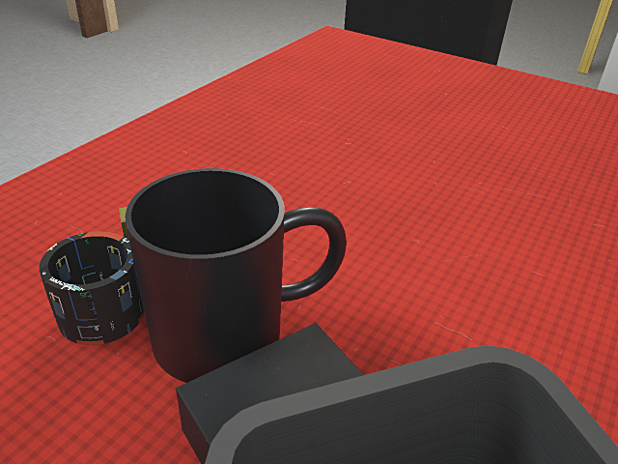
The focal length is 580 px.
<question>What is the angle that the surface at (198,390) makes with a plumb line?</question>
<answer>90°.</answer>
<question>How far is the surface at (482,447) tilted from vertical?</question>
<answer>0°.</answer>
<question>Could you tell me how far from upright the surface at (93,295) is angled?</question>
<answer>0°.</answer>
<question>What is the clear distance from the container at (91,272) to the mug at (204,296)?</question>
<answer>0.3 in.</answer>
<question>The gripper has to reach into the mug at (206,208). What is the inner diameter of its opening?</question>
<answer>2.8 in.</answer>
